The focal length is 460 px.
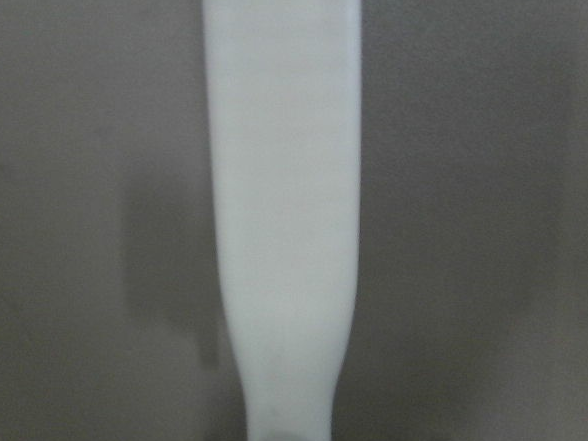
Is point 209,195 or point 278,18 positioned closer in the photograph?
point 278,18

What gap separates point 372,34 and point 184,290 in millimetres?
122

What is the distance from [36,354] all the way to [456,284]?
17.8cm

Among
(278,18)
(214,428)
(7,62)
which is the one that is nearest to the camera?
(278,18)

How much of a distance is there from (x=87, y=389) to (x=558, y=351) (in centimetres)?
19.5

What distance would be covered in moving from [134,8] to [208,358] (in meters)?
0.140

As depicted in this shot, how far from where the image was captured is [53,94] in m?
0.178

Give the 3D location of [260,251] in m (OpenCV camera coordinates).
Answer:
(-0.012, 0.011, 0.163)

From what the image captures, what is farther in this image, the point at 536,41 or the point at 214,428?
the point at 214,428

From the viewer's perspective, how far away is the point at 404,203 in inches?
6.91

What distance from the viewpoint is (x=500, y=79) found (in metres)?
0.165

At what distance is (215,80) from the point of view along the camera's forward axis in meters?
0.163

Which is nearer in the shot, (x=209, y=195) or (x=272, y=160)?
(x=272, y=160)

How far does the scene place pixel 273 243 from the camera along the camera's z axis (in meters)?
0.162

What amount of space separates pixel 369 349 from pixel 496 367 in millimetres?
50

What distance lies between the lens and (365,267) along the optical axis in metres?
0.181

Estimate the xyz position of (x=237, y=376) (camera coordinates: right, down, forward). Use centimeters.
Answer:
(-2.4, 6.5, 19.4)

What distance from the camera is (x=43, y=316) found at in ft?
0.642

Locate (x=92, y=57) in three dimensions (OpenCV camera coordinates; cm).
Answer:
(-7.7, -6.2, 17.4)

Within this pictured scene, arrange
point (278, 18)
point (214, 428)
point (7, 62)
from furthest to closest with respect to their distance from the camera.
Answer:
point (214, 428) → point (7, 62) → point (278, 18)

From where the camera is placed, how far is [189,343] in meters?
0.193

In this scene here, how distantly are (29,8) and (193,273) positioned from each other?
0.119 meters

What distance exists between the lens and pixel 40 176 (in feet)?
0.606
